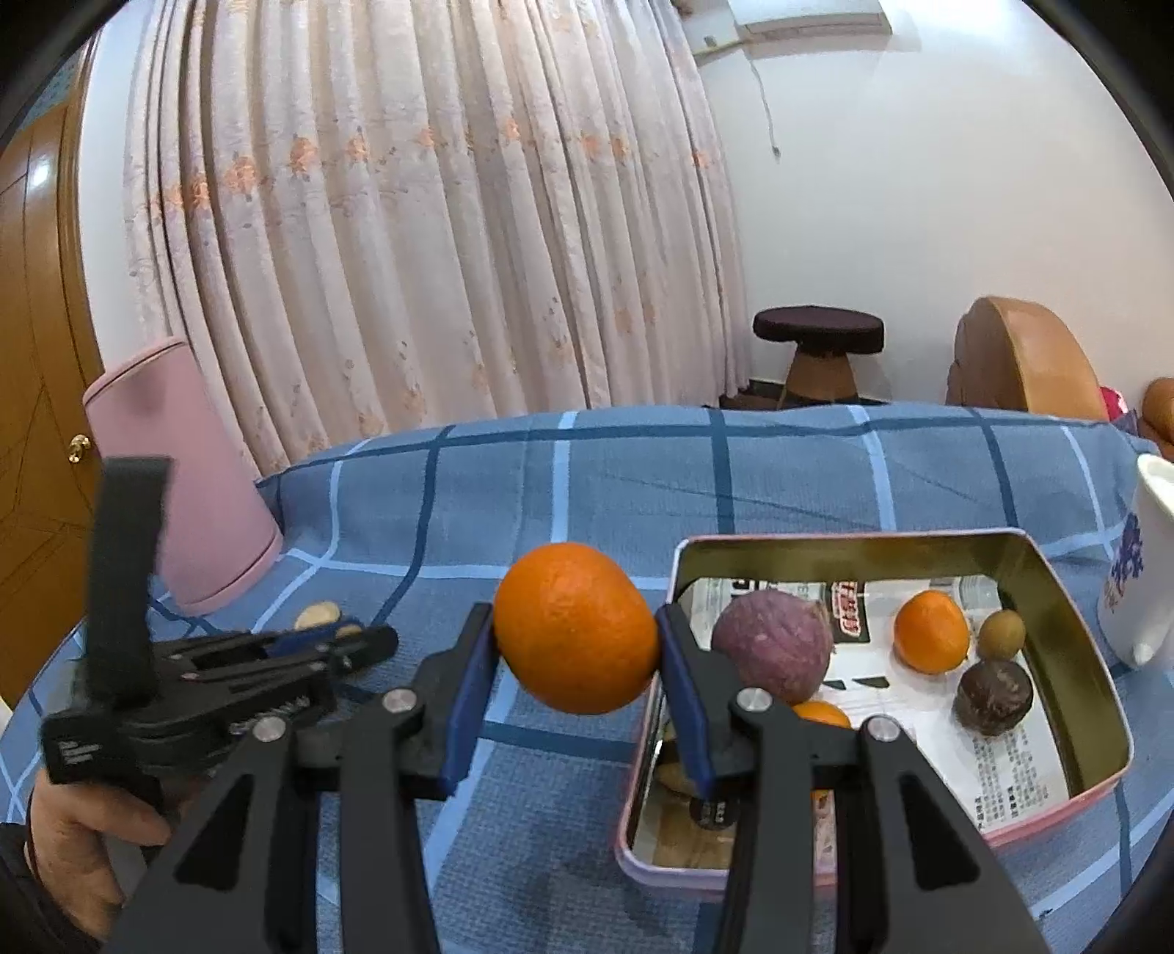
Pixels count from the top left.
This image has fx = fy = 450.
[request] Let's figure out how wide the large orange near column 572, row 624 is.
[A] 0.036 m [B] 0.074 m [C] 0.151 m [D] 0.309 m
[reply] [A] 0.036 m
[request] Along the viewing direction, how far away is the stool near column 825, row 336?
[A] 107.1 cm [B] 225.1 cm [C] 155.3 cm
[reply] [C] 155.3 cm
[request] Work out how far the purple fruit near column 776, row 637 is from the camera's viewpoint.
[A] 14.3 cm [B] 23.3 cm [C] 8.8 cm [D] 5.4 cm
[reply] [A] 14.3 cm
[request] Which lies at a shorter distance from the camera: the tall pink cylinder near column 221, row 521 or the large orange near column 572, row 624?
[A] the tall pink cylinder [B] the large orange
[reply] [B] the large orange
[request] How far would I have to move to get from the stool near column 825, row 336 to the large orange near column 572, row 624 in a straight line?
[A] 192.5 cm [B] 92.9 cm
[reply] [A] 192.5 cm
